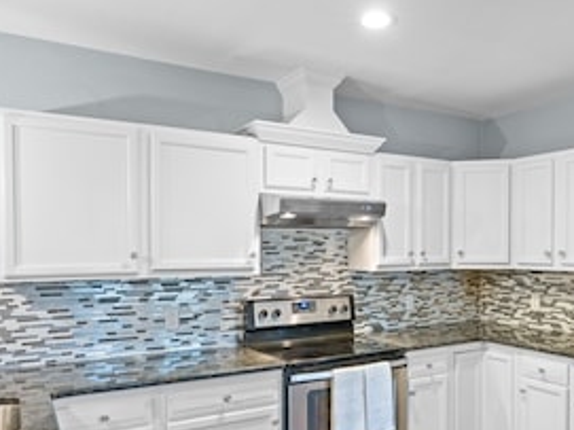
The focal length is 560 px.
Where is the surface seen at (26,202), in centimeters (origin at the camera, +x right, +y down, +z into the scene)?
(-113, -4, 268)

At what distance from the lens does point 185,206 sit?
2.98 m

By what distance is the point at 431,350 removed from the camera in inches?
132

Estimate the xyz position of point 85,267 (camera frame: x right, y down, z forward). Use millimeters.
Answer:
(-912, 260, 2748)

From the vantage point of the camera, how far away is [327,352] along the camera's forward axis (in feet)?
10.1

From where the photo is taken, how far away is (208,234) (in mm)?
3022

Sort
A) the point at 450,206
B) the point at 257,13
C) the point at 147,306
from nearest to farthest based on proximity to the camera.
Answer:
the point at 257,13, the point at 147,306, the point at 450,206

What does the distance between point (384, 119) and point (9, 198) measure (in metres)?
2.46

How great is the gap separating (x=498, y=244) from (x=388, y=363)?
1266mm

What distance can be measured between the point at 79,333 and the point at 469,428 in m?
2.43

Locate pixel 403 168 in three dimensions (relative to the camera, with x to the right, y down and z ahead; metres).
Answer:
(0.80, -0.30, 3.68)

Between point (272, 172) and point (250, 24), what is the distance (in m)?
0.81

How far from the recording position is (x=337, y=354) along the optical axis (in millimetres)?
3002

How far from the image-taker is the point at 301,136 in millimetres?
3296

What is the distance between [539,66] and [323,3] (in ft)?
4.89

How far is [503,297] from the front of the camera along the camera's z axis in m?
4.10

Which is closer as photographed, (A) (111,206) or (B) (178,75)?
(A) (111,206)

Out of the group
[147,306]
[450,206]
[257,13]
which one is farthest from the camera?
[450,206]

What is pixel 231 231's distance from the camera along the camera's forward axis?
3077 mm

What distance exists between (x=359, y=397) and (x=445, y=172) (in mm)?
1740

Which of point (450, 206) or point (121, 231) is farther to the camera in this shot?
point (450, 206)

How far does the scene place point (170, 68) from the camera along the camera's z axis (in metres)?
3.36
